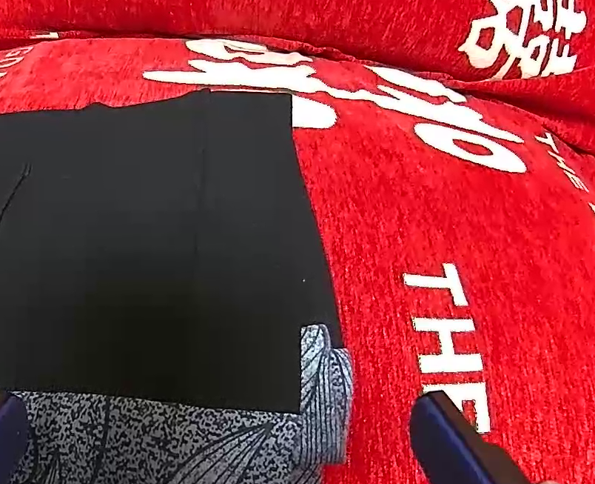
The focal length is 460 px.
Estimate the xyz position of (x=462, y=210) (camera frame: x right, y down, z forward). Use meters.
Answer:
(0.125, -0.025, 0.331)

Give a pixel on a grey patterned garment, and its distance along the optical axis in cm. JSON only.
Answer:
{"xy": [155, 457], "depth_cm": 12.3}

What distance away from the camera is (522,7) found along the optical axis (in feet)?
1.429

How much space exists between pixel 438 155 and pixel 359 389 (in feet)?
0.776

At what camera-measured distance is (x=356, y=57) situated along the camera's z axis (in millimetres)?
491

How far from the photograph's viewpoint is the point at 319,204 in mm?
294

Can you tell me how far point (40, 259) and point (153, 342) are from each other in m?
0.058

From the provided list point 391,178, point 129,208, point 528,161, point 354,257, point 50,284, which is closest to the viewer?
point 50,284

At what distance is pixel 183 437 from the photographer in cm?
12.8

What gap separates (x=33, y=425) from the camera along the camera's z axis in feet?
0.389

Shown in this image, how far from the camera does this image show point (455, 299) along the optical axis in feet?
0.880

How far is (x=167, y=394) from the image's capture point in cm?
13.5

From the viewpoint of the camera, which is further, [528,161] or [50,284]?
[528,161]

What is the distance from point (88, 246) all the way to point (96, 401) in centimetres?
6.3

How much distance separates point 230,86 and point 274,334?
0.288 m

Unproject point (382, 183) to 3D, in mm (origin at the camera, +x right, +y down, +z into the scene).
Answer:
(62, -42, 326)

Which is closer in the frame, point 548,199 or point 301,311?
point 301,311

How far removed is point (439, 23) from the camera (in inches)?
17.69
